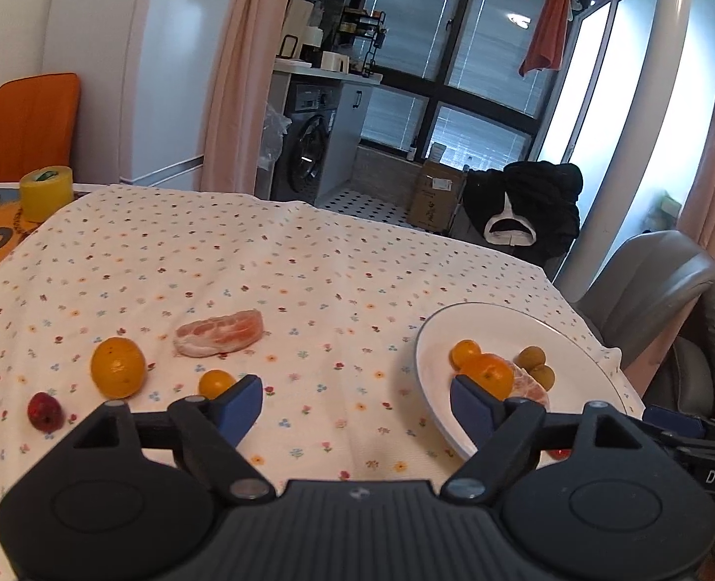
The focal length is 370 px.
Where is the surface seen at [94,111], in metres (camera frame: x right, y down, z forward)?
(-0.697, -0.476, 0.708)

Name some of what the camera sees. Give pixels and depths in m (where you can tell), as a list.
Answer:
- small kumquat (215, 383)
- dark red fruit (44, 410)
- flowered tablecloth (312, 260): 0.395 m
- peeled citrus segment (220, 332): 0.247 m
- white plate (429, 383)

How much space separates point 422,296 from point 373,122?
8.617ft

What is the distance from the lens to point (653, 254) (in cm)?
89.2

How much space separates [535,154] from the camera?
7.465 ft

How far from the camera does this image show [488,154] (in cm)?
255.1

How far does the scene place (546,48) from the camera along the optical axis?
1.475 metres

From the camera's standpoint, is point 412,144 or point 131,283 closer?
point 131,283

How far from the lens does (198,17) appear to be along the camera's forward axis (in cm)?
73.4

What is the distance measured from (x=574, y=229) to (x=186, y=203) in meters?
1.154

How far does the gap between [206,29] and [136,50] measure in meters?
0.261

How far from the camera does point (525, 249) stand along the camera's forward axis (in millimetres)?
1153

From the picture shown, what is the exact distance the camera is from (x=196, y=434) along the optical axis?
77 mm

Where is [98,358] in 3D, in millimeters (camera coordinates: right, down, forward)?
(-161, 42, 186)

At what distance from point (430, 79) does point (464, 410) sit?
283.1 cm

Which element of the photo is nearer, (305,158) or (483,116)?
(305,158)

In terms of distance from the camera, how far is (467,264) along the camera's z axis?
1.626 feet

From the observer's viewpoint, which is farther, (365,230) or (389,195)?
(389,195)
